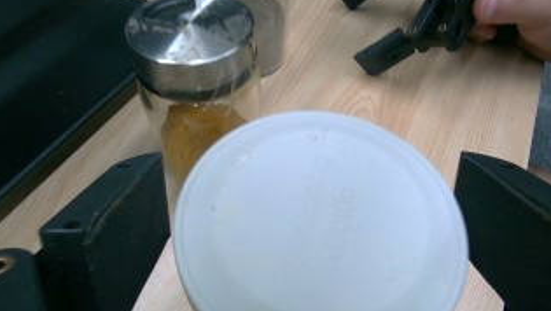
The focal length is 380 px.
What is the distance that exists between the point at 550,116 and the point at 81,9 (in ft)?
4.035

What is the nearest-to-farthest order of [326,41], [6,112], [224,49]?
1. [224,49]
2. [6,112]
3. [326,41]

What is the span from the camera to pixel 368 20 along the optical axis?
1.066 feet

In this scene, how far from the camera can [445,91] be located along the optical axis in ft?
0.892

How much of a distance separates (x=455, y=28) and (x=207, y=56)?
17.3 centimetres

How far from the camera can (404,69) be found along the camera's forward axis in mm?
286

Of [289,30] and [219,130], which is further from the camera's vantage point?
[289,30]

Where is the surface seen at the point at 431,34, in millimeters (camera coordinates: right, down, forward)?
(98, -77, 242)

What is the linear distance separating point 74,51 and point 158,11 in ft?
0.541

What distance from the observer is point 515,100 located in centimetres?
26.9

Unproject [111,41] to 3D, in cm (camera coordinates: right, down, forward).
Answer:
(-12.1, -8.5, 28.6)

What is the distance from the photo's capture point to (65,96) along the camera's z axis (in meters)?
0.248

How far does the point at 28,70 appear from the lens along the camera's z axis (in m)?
0.263

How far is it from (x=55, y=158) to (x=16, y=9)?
166 millimetres

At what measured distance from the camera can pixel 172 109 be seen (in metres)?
0.151

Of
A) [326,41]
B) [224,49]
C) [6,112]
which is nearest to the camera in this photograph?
[224,49]

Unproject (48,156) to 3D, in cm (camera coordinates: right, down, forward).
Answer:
(-13.1, 0.1, 21.9)

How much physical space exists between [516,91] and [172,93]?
25.2cm

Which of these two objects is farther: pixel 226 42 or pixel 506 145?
pixel 506 145

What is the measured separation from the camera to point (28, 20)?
0.301 m

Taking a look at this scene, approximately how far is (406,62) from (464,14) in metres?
0.062

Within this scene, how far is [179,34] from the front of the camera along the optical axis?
141mm
